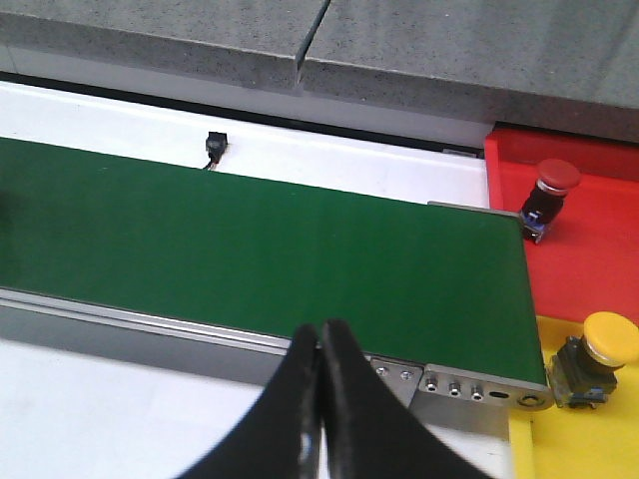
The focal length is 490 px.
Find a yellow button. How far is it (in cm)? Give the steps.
Pixel: (611, 333)
Edge pixels: (611, 312), (611, 361)
Size in pixels = 361 - 312 = 49 px
Actual size ≈ 3.4 cm
Depth = focal length · actual size / size in pixels = 490 · 3.4 / 49 = 34.0 cm
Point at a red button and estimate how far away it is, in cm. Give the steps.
Pixel: (557, 174)
Edge pixels: (539, 174), (580, 174)
Size in pixels = 580 - 539 = 41 px
Actual size ≈ 3.5 cm
Depth = focal length · actual size / size in pixels = 490 · 3.5 / 41 = 41.8 cm
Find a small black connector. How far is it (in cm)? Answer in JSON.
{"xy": [216, 142], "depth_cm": 54.5}
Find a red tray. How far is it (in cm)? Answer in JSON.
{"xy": [584, 264], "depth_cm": 46.6}
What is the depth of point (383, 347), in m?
0.316
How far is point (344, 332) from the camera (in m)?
0.105
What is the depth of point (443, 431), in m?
0.349
